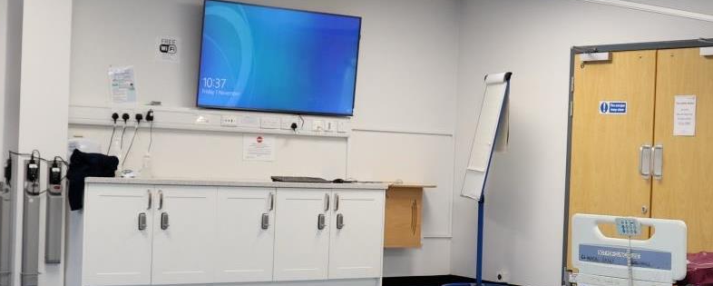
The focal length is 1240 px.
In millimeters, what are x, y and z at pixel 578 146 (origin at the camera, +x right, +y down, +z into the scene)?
(1815, 24, 10043)

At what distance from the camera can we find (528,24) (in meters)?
10.6

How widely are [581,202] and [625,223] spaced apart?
11.1 ft

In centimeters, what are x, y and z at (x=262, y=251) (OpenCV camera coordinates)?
(-71, 83, 967)

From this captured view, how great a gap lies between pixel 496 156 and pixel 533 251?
97cm

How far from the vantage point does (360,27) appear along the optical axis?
1077 cm

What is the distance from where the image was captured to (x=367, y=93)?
35.8 ft

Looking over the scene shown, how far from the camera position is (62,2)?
30.3 feet

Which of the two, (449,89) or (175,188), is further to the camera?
(449,89)

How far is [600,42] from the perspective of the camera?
9900mm

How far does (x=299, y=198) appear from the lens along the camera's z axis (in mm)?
9889

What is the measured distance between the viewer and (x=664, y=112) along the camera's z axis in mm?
9237

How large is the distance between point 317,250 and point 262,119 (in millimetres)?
1173

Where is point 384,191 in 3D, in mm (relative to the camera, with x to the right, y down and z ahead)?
(235, 401, 10377)

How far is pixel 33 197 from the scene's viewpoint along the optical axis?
9.09 metres

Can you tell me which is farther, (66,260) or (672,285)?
(66,260)

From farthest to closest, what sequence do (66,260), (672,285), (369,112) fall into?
(369,112), (66,260), (672,285)

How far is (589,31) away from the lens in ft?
32.8

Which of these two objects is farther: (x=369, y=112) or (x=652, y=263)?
(x=369, y=112)

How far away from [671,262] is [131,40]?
5064 mm

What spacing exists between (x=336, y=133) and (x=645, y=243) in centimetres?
460

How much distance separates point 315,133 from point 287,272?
4.39 feet

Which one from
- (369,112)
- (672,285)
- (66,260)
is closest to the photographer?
(672,285)
